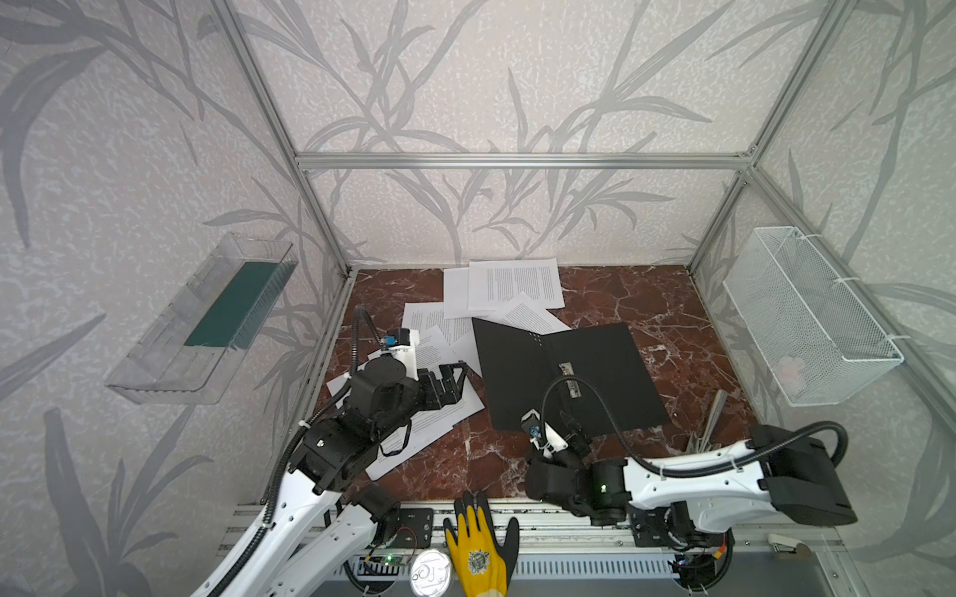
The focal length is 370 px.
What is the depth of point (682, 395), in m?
0.95
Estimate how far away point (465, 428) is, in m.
0.89
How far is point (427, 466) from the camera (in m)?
0.83
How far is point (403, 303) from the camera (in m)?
1.14
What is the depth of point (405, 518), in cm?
77.2
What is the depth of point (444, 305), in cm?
112.6
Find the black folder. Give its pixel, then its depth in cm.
(595, 374), 99.6 cm
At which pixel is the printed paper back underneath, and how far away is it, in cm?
(456, 282), 118.9 cm
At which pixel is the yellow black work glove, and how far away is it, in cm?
(472, 524), 73.8 cm
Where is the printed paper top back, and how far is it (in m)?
(493, 284), 1.191 m
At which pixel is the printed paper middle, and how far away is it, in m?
(418, 317), 1.105 m
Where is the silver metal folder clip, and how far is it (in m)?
(565, 367), 0.995 m
